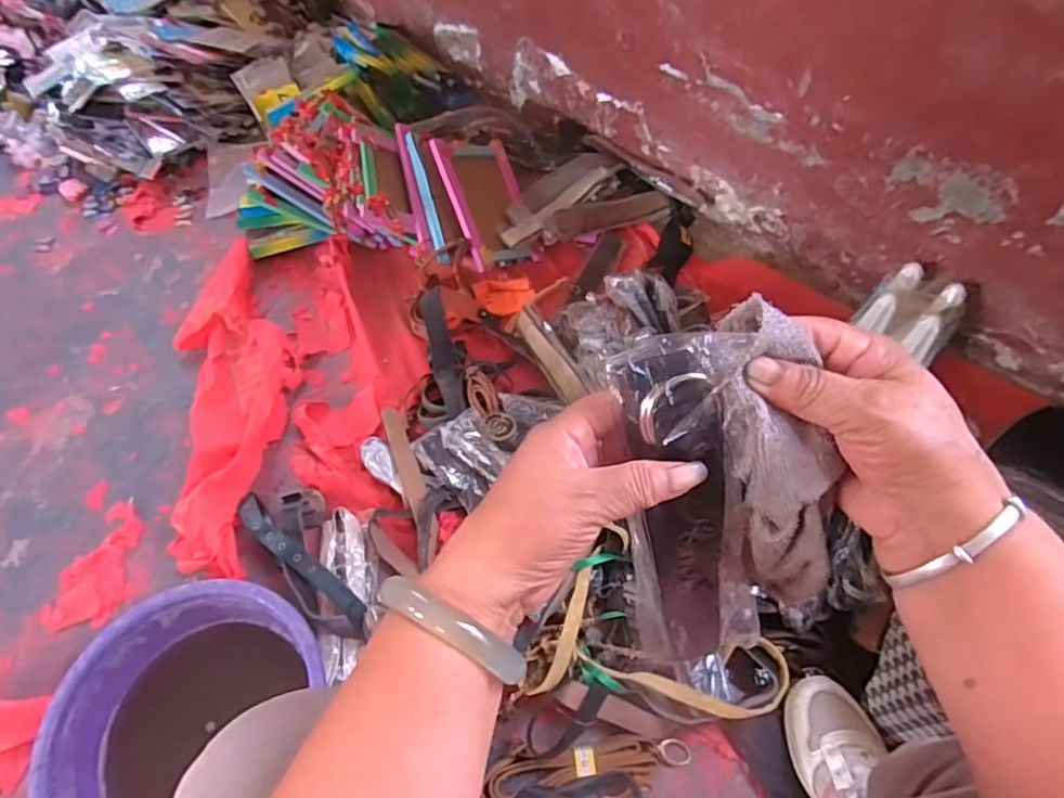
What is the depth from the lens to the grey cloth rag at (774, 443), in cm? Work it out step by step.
Edge pixels: (763, 297), (786, 605)
Real size across the line of sight ~ 14.4 cm
Size in the image = sqrt((786 - 763)**2 + (605 - 297)**2) = 309 px
Focal length ~ 640 px
Depth = focal length * real size / size in the image = 640 * 14.4 / 309 = 29.8 cm
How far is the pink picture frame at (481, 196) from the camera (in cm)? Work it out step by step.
Edge pixels: (434, 137), (486, 270)
Real size across the line of sight ~ 23.8 cm
Size in the image = sqrt((486 - 434)**2 + (270 - 137)**2) = 143 px
Depth = focal length * real size / size in the image = 640 * 23.8 / 143 = 106.5 cm
